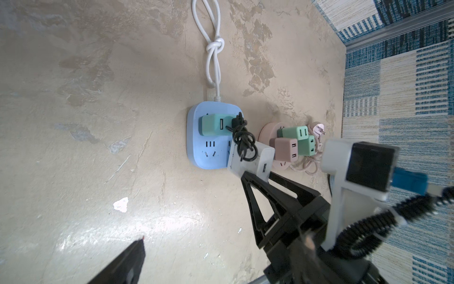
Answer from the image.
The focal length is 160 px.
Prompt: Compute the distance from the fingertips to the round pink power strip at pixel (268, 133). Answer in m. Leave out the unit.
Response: 0.288

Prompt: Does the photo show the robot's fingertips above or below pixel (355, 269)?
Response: above

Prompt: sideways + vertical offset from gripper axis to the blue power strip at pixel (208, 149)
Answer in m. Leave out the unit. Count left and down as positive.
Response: +0.017, +0.042

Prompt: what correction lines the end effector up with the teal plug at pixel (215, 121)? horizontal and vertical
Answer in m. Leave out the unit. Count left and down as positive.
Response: +0.006, -0.005

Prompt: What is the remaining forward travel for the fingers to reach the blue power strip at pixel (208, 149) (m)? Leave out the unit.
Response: 0.157

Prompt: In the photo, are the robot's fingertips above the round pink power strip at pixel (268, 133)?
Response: no

